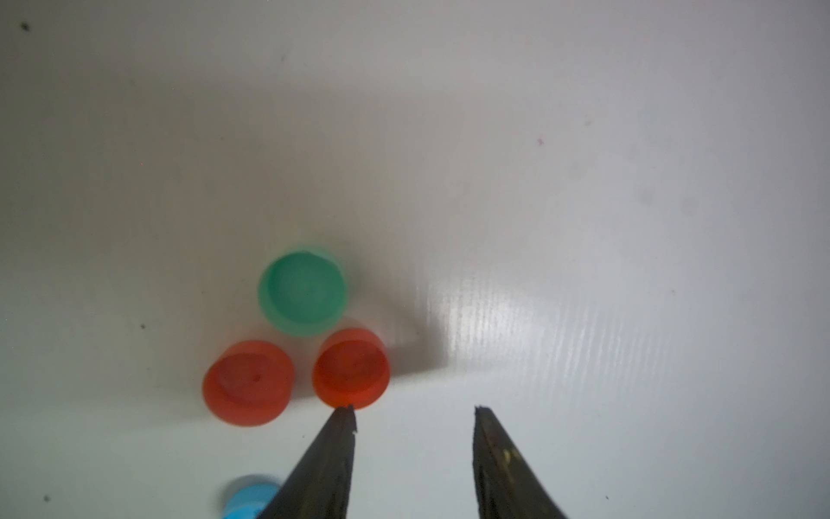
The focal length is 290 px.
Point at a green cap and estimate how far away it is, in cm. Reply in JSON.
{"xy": [303, 293], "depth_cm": 9.5}
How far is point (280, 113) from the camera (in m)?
0.08
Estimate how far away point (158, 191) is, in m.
0.08
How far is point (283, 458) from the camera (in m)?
0.11
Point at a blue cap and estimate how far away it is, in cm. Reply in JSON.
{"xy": [247, 499], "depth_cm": 11.0}
